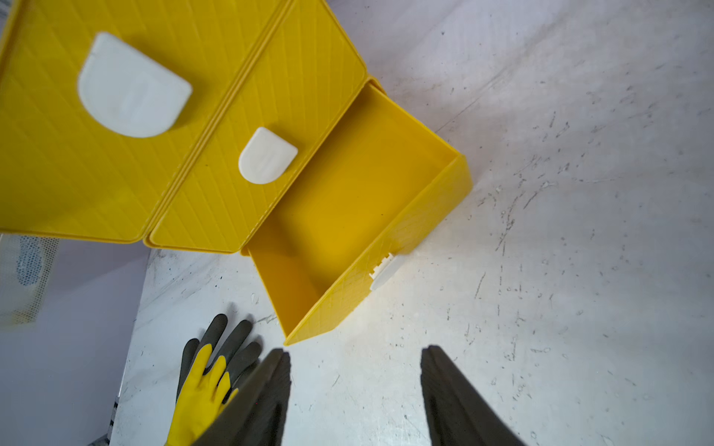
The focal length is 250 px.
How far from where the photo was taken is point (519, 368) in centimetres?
17.0

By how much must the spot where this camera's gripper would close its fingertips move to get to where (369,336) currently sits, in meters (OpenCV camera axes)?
(0.015, 0.052, 0.135)

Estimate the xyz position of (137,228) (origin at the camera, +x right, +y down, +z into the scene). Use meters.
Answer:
(-0.140, 0.006, 0.162)

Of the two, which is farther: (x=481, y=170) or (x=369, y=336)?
(x=369, y=336)

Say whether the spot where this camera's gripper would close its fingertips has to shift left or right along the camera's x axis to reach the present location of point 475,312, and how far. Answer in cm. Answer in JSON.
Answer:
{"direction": "right", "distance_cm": 9.3}

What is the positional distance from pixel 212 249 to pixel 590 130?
0.298 m

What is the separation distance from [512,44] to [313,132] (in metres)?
0.187

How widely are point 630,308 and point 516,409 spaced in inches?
3.58

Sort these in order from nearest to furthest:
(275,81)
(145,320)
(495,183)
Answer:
(275,81), (495,183), (145,320)

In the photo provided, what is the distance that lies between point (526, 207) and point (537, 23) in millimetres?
147

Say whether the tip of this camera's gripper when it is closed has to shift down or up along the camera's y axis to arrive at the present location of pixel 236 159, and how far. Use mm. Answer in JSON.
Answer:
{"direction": "up", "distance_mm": 88}

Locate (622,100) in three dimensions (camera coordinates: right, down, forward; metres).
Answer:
(0.183, -0.074, 0.170)

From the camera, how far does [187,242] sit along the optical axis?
7.53 inches

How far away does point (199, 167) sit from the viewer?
160 millimetres

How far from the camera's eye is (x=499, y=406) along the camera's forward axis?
171 mm

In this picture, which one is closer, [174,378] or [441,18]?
[441,18]

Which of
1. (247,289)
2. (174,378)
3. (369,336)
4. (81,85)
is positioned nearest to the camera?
(81,85)

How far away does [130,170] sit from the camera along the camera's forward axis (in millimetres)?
138

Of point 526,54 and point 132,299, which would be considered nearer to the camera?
point 526,54

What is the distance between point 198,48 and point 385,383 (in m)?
0.251

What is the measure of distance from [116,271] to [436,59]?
719 millimetres

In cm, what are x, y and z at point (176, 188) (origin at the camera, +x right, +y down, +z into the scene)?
(-11.3, -1.8, 16.0)

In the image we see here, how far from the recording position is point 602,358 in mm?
151

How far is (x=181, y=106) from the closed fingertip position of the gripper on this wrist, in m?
0.137

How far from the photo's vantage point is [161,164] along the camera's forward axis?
14.6 cm

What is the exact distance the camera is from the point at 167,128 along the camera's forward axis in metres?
0.128

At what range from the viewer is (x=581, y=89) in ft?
0.600
